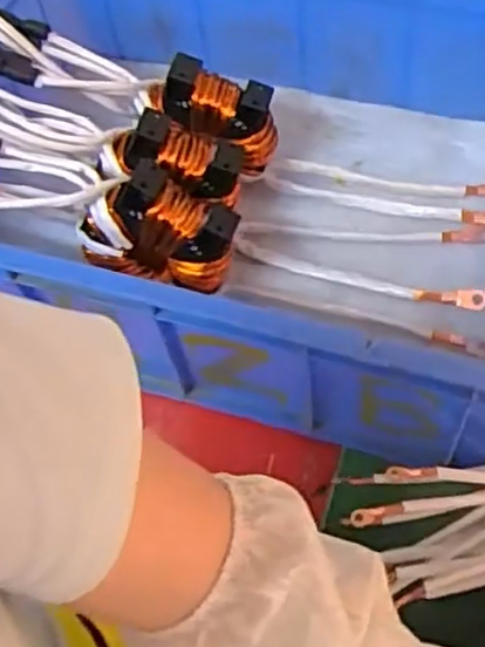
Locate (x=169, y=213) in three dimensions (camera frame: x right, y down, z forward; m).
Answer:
(-0.063, -0.096, 0.662)

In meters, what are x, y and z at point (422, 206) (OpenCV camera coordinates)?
(0.189, -0.123, 0.784)

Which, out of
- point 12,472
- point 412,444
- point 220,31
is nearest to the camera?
point 12,472

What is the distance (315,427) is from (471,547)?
16.5 centimetres

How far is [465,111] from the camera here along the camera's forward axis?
33.14 inches

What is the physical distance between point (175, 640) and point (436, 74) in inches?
26.03

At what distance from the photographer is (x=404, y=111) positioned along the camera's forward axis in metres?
0.863

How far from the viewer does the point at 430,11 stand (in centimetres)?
73.6

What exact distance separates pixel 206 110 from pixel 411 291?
26.5cm

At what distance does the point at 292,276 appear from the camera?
771 millimetres

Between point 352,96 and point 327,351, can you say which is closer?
point 327,351

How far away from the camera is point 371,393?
59.0cm

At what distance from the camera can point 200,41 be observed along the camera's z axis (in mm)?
899

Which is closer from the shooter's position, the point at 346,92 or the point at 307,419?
the point at 307,419

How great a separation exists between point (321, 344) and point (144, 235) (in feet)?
0.742

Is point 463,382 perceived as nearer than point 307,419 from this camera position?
Yes

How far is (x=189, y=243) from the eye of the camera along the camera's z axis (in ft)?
2.195

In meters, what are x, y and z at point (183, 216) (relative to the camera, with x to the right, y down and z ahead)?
(-0.051, -0.095, 0.666)

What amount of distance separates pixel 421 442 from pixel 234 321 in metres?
0.214

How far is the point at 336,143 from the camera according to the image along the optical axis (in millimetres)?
869

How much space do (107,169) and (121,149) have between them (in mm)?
23

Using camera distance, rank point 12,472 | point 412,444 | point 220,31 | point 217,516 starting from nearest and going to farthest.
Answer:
point 12,472, point 217,516, point 412,444, point 220,31

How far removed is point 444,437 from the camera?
2.083 ft
